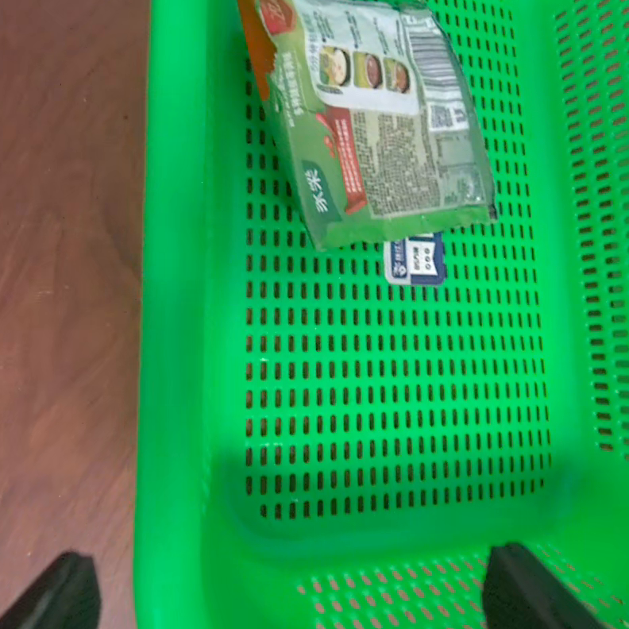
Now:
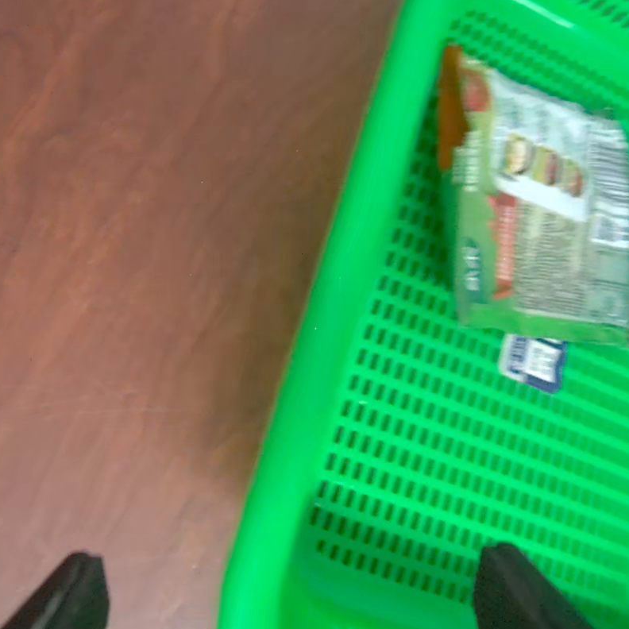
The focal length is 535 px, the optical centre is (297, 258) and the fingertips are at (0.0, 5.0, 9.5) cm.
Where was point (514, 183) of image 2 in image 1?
[340, 95]
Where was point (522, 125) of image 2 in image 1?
[334, 35]
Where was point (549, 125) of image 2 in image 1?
[361, 29]
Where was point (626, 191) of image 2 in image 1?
[450, 74]
